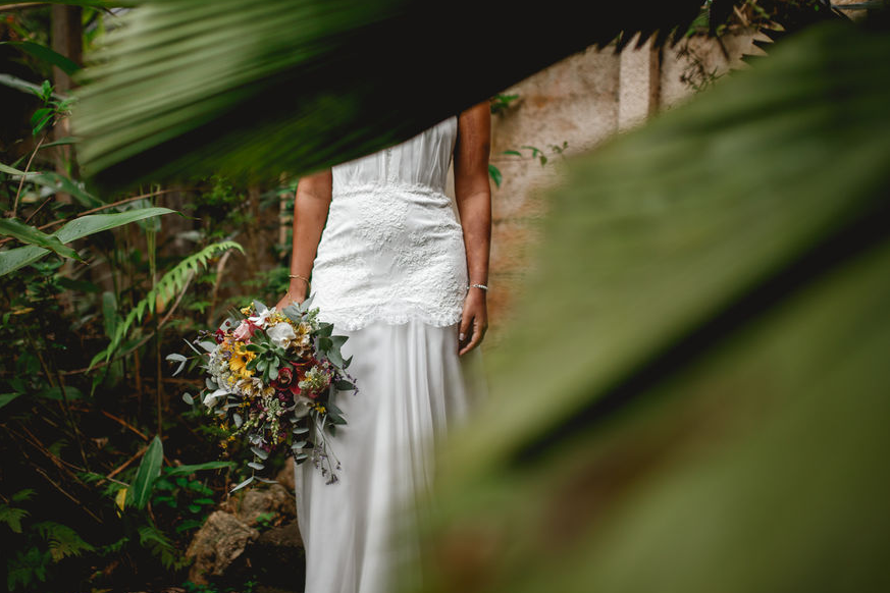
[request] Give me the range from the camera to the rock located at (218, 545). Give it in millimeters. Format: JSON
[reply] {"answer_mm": 2378}
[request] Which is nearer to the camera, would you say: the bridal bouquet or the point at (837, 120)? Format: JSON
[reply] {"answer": "point at (837, 120)"}
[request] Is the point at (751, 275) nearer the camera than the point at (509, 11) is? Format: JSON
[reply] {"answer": true}
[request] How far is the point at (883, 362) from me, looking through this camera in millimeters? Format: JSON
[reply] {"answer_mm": 436}
